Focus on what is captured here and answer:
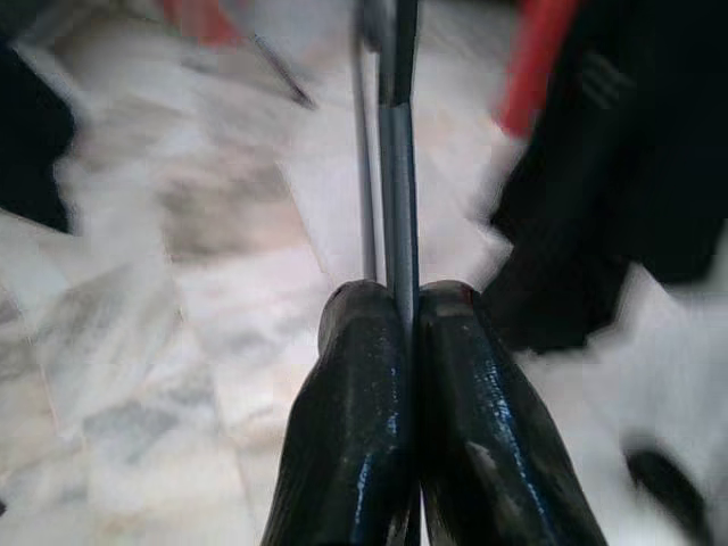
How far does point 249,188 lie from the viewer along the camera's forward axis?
1003 mm

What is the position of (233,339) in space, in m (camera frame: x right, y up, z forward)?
(-0.252, -0.126, 0.852)

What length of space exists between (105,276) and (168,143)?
35.9 centimetres

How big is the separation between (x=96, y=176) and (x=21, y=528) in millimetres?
729

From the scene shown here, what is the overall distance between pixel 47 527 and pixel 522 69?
1.183m

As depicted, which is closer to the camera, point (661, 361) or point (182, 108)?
point (661, 361)

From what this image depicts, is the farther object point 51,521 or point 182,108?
point 182,108

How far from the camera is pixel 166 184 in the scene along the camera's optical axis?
1.038m

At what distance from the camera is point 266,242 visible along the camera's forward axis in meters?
0.935

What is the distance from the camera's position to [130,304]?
35.86 inches

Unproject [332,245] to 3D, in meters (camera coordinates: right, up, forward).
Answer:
(-0.073, 0.053, 0.919)

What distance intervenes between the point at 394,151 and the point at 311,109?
3.516 ft

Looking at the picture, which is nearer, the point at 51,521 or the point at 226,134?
the point at 51,521

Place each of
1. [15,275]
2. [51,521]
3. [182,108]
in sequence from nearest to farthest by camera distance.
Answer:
[51,521], [15,275], [182,108]

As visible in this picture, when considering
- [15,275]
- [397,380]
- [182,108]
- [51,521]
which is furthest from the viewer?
[182,108]

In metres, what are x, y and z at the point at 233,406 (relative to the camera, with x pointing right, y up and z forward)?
(-0.237, -0.236, 0.800)

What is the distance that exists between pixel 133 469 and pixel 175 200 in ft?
1.801

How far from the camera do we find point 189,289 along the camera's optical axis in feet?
2.981

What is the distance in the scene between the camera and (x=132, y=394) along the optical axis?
2.724ft

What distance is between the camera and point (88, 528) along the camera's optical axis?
74.5 centimetres

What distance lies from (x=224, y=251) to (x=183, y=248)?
92 millimetres

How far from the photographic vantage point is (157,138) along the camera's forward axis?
1.112 m

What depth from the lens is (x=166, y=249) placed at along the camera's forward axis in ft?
3.138
